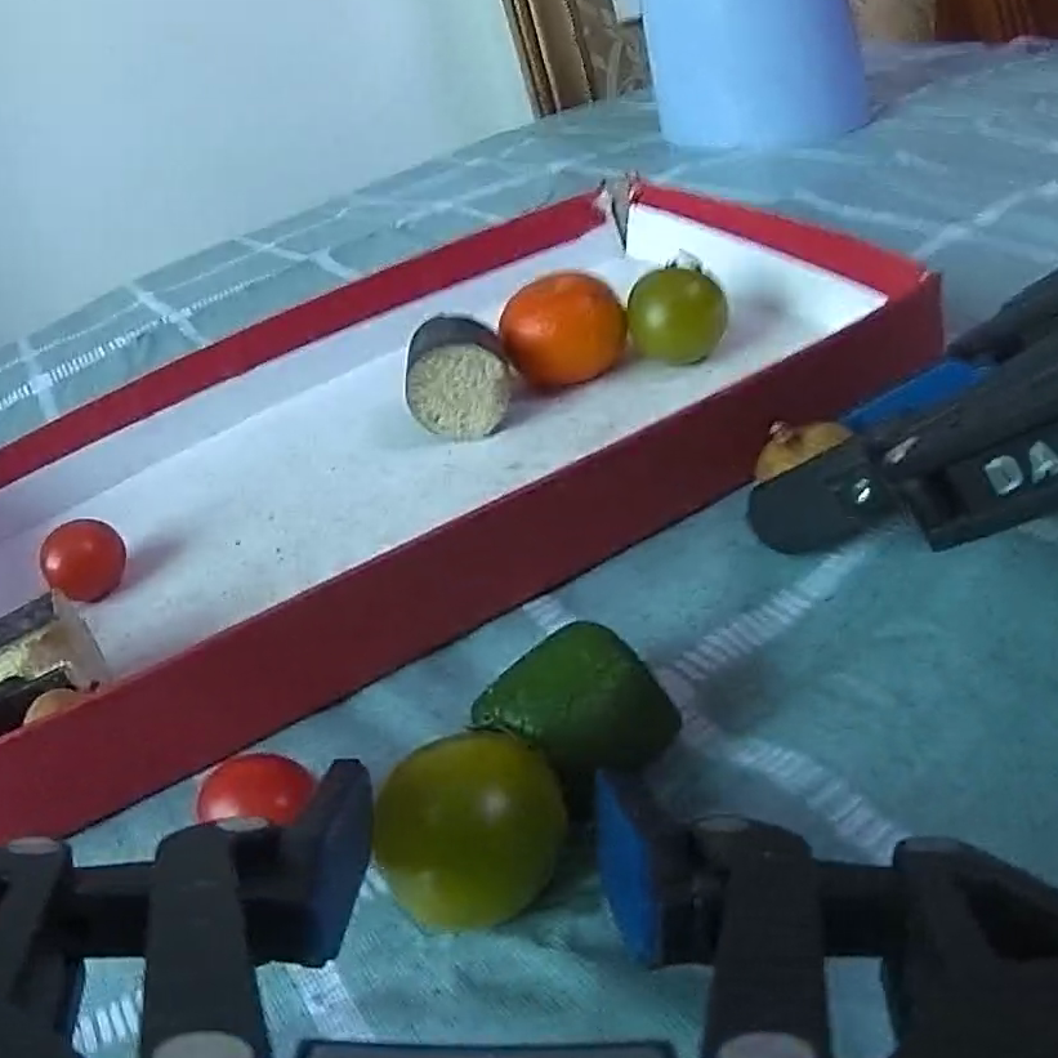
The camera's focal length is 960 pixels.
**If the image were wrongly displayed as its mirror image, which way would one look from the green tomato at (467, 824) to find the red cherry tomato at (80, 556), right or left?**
right

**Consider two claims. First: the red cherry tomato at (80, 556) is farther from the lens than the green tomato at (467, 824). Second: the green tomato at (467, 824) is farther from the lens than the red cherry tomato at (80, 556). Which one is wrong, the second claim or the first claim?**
the second claim

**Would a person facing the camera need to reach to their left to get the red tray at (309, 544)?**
no

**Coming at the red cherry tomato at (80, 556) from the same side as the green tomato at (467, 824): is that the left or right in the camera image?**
right

